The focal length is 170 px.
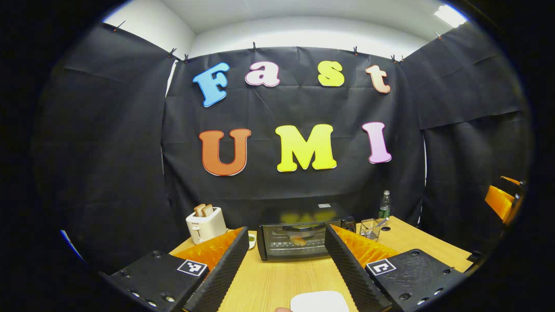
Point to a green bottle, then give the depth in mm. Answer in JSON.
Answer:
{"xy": [384, 205], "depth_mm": 608}

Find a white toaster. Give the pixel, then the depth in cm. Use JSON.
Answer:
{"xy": [205, 224], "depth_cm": 56.0}

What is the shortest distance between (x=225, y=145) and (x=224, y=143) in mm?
14

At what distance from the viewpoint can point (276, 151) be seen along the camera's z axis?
888 mm

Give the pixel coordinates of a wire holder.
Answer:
[369,229]

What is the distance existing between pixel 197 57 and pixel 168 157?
85.5 cm

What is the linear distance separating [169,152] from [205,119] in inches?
12.46

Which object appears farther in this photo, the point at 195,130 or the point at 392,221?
the point at 195,130

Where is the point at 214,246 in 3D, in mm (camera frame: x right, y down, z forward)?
(-49, 77, 100)

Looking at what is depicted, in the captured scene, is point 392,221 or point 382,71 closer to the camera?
point 392,221

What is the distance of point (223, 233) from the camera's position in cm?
68.1

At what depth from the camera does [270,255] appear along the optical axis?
0.475 m

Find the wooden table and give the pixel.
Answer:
(281,283)

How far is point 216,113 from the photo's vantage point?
2.969 ft

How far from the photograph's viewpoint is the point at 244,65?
932mm

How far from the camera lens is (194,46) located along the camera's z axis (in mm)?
984

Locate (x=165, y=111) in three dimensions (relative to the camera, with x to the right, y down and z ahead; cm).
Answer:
(-71.4, -32.0, 83.8)

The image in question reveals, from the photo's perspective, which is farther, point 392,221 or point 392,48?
point 392,48

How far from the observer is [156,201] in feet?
2.363

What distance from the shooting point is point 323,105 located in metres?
0.920

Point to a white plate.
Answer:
(319, 305)

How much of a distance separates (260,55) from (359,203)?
1.255 metres
